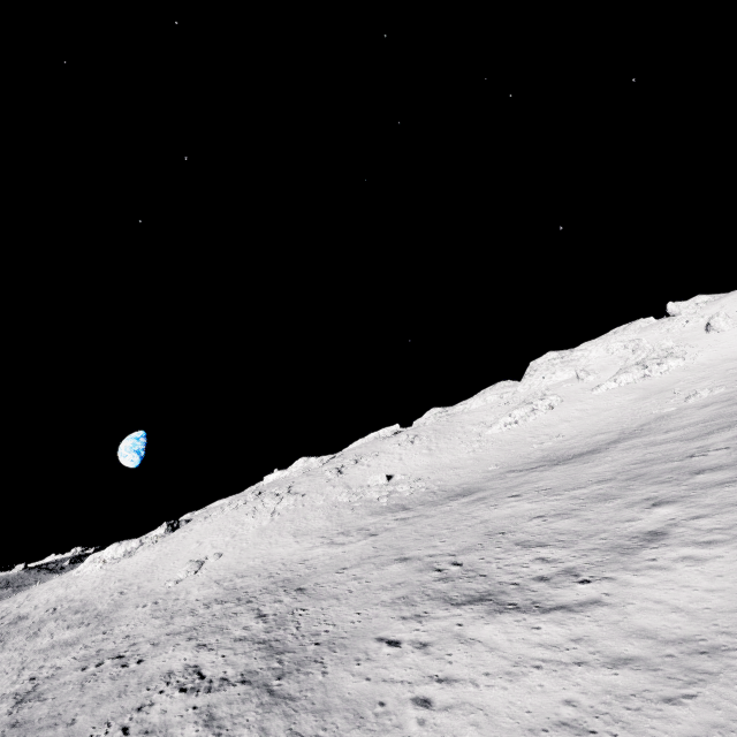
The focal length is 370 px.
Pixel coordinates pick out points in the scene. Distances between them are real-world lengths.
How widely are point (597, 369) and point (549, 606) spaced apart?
56.3 meters

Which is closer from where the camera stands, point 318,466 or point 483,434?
point 483,434

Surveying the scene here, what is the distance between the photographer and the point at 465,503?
30062 millimetres

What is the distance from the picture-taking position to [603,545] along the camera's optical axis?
16.3 metres

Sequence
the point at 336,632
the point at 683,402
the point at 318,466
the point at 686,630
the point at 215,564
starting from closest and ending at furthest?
1. the point at 686,630
2. the point at 336,632
3. the point at 215,564
4. the point at 683,402
5. the point at 318,466

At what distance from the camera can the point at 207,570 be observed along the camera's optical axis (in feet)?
116

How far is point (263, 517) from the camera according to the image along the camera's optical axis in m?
44.5

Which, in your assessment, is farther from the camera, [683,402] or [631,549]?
[683,402]

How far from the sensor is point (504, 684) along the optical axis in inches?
421

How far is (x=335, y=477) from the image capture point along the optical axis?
50.9 m

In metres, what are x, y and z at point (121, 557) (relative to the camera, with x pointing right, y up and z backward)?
(-33.33, -25.56, -49.72)

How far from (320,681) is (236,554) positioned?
90.6 ft

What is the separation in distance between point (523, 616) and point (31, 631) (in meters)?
43.0

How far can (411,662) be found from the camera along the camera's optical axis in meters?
12.9

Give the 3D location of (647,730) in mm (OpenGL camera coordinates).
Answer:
(6157, -7985, -8125)

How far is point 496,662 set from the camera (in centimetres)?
1162

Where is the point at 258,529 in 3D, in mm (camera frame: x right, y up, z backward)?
(-12460, -18200, -41750)

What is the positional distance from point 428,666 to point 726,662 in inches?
317

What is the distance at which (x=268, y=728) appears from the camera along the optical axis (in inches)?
457

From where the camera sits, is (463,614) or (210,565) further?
(210,565)

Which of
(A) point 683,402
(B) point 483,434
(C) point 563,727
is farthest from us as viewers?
(B) point 483,434

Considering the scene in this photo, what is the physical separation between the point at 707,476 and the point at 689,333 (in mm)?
49150

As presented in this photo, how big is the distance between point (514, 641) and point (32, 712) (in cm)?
2236
